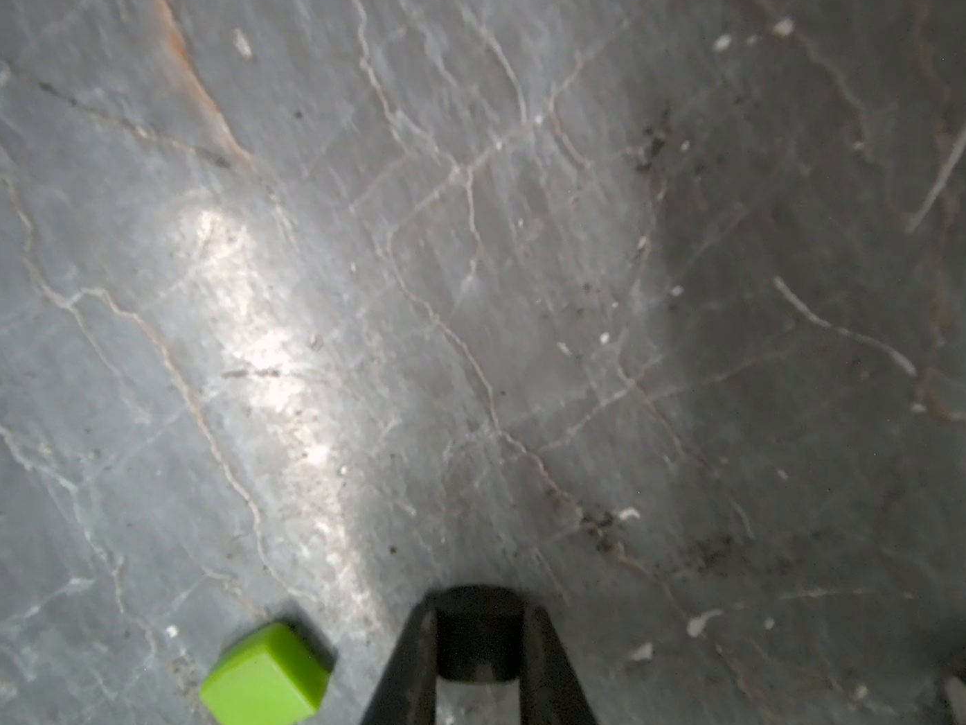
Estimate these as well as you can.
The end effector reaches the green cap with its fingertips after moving 2 inches to the left, 0 inches down and 0 inches back.
